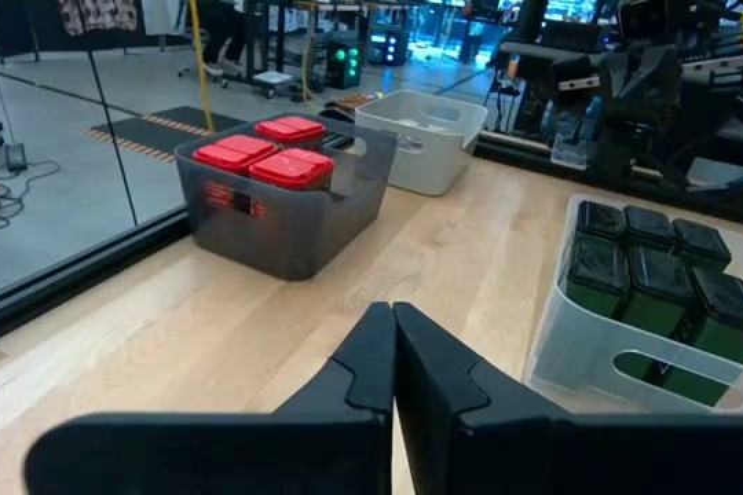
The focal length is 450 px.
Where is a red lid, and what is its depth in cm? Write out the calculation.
Position in the image: (281, 171)
Endpoints: (249, 171), (330, 171)
Apparent span = 330 - 249 = 81 px
Physical span ≈ 6.4 cm
Distance from the camera = focal length * physical span / apparent span = 450 * 6.4 / 81 = 35.6 cm
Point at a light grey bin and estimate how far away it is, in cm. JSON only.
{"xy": [421, 109], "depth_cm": 68.5}
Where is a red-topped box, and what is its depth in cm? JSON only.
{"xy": [293, 131], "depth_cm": 42.8}
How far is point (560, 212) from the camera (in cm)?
54.1
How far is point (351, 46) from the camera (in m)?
4.141
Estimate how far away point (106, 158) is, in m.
2.641
